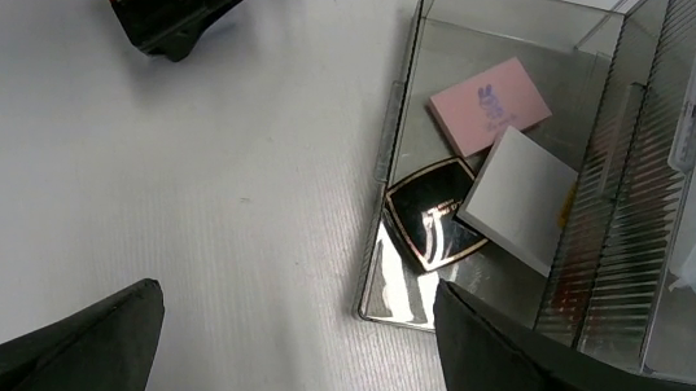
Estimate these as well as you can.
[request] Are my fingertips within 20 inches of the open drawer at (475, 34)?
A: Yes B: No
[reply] A
